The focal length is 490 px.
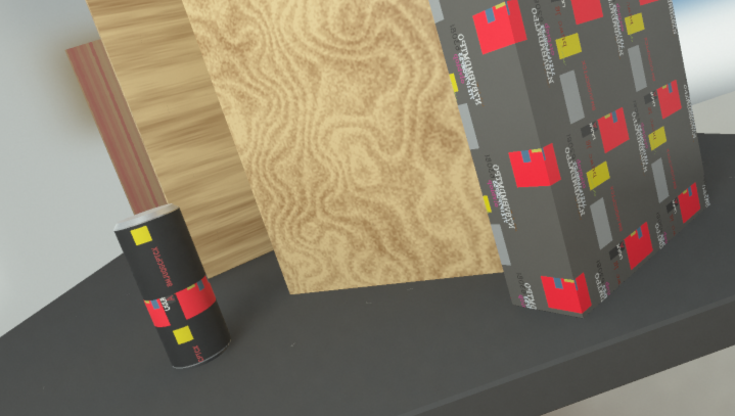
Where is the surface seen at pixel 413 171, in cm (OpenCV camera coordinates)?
(3.9, -3.1, 41.0)

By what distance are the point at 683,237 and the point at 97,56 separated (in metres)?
1.41

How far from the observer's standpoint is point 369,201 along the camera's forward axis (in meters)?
0.44

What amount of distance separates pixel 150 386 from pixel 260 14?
0.33 metres

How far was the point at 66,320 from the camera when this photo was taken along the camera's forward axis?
2.362 feet

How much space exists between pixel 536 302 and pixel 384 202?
158mm

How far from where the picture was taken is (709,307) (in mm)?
275

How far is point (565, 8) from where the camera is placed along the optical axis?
29.4 centimetres

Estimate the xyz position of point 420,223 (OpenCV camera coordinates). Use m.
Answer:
(0.046, 0.013, 0.423)

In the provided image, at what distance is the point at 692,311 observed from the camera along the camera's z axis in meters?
0.28

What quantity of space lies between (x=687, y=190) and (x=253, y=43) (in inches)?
14.96

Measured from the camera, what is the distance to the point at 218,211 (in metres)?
0.69

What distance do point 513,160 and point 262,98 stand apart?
0.831 ft

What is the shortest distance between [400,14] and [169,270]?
270mm

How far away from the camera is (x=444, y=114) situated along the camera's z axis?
1.258ft

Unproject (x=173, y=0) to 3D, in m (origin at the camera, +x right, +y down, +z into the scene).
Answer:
(-0.259, -0.277, 0.651)

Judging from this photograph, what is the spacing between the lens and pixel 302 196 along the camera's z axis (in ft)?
1.54

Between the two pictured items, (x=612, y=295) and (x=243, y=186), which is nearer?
(x=612, y=295)

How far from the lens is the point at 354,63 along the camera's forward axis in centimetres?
40.2
